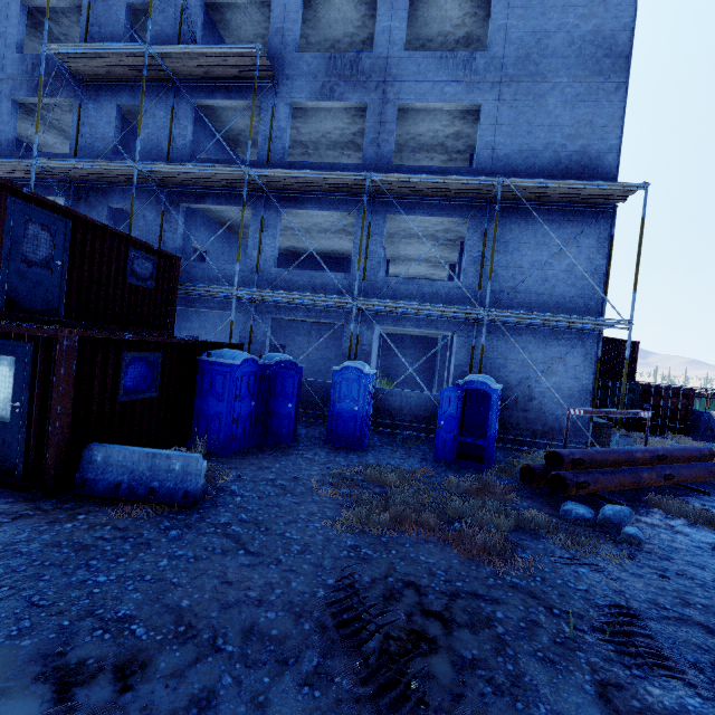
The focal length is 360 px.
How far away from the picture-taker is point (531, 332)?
12211 millimetres

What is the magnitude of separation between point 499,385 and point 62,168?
17.0 meters

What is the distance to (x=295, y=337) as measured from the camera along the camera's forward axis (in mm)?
21531

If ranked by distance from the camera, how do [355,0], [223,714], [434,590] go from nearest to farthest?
[223,714] → [434,590] → [355,0]

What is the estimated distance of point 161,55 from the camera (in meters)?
12.5

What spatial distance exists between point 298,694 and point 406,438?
8346mm

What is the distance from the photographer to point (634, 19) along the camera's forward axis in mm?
11906

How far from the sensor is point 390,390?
1283 centimetres

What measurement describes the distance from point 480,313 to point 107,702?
36.2 ft

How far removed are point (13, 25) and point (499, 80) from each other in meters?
19.8

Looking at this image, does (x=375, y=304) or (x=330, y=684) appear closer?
(x=330, y=684)

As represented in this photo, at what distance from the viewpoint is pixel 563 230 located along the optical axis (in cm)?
1207

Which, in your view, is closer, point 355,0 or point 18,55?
point 355,0

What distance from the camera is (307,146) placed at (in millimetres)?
17078

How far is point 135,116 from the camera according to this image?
1608 centimetres

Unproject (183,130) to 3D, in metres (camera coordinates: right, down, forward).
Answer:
(-6.73, -8.80, 13.84)

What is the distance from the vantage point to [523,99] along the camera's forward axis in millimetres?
12227

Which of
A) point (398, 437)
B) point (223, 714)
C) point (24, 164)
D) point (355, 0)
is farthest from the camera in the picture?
point (355, 0)

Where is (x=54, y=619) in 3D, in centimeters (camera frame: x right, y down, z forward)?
(-278, 240, 328)

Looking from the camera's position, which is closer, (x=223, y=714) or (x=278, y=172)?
(x=223, y=714)

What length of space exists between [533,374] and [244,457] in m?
9.63

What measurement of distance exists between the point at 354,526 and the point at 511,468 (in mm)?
5788

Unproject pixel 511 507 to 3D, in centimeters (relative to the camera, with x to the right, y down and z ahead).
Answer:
(301, 295, 701)
